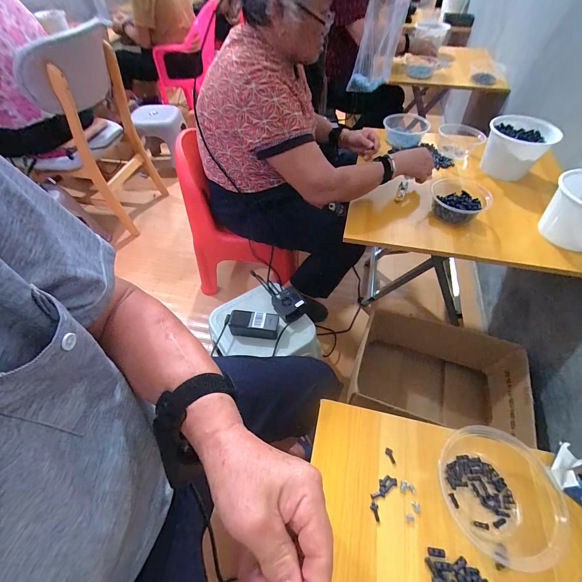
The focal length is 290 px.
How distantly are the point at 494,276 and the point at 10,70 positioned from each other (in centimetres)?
195.4

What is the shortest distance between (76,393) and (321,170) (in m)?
0.656

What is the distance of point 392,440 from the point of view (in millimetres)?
428

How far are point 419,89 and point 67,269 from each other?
1.939m

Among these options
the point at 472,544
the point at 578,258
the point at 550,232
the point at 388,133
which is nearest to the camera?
the point at 472,544

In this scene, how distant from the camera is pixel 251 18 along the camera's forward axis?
29.02 inches

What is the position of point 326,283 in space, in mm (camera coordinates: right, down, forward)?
(128, -26, 1049)

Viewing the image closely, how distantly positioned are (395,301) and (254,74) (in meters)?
0.922

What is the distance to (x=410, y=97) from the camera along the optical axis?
1708 millimetres

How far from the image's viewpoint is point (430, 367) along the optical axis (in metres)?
0.977

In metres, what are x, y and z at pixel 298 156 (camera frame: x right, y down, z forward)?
(0.019, -0.320, 0.696)

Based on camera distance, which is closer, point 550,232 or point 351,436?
point 351,436

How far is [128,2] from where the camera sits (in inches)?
75.23

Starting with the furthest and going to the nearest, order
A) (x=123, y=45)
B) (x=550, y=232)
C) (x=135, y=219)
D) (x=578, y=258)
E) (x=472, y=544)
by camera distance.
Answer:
1. (x=123, y=45)
2. (x=135, y=219)
3. (x=550, y=232)
4. (x=578, y=258)
5. (x=472, y=544)

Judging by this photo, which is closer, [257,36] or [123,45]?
[257,36]

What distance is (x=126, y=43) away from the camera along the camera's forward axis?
2.056 m

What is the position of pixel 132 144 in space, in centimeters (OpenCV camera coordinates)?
(-87.3, -80.9, 161.4)

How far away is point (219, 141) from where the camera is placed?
78.3cm

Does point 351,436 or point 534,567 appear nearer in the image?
point 534,567

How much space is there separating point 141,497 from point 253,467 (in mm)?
158

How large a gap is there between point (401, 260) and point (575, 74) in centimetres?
93.4

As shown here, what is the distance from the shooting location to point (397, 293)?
1221 millimetres

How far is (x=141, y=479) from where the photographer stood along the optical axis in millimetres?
291
